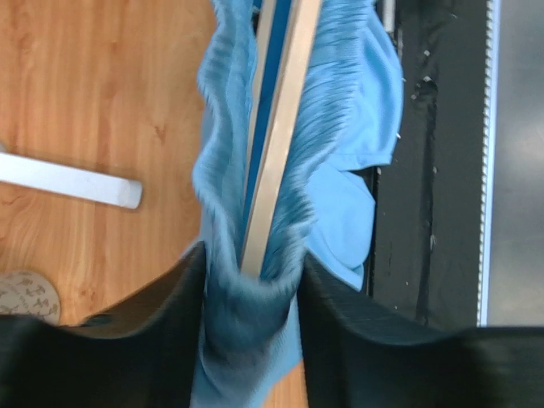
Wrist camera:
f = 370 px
1. Which is nearer to us in this shot, the point at (99,52) or the point at (222,76)? Tell me briefly.
Going with the point at (222,76).
2. How far away does the point at (419,232) sit from the point where this was shot? Give it in mm. Tell me briefly.
The point at (419,232) sits about 413 millimeters away.
3. Estimate the distance that separates the point at (411,53) and the point at (222,76). Give it in mm. Tell me briefly.
It's about 346 millimeters.
